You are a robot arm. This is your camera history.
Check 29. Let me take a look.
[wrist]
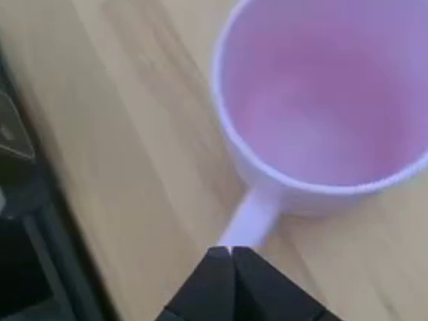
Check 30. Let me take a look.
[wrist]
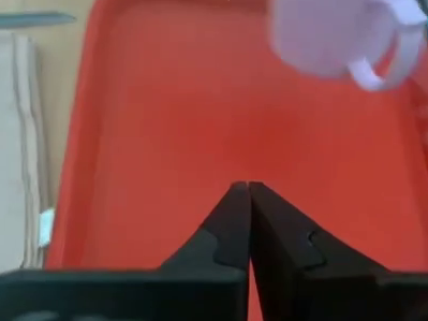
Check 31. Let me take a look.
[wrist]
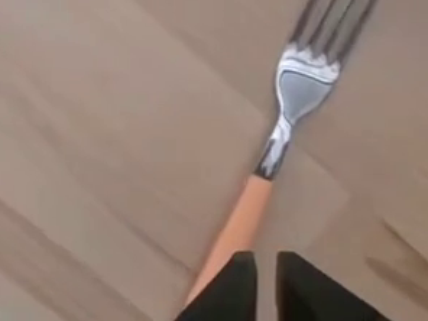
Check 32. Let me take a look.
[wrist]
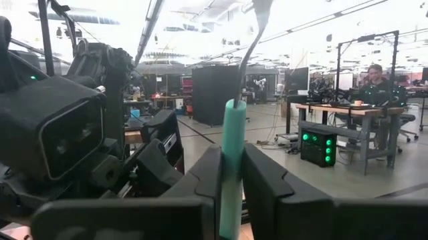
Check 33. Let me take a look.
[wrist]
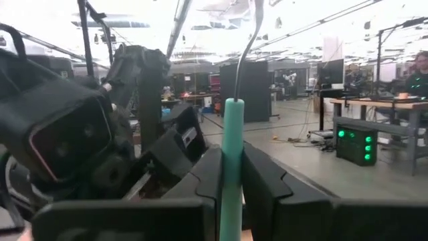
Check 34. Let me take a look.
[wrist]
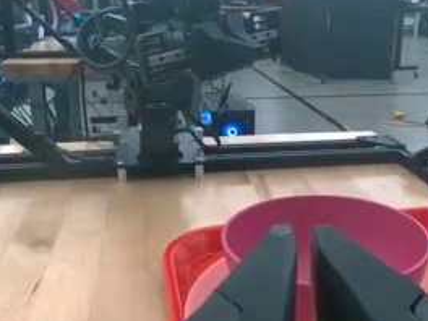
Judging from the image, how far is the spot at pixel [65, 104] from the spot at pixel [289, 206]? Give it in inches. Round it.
77 inches
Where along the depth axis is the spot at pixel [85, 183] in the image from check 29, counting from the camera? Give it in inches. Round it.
10 inches
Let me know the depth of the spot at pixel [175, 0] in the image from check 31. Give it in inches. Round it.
7 inches
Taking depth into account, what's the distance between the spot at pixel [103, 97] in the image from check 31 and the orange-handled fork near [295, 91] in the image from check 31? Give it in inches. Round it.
3 inches
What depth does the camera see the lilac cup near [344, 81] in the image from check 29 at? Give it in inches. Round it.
9 inches
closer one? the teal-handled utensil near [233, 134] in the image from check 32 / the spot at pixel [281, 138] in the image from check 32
The teal-handled utensil near [233, 134] in the image from check 32
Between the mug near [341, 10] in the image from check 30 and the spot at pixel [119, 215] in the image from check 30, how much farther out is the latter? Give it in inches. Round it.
4 inches
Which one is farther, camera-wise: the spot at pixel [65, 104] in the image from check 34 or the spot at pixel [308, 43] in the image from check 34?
The spot at pixel [308, 43] in the image from check 34
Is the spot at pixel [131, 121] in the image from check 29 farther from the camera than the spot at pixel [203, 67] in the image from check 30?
No
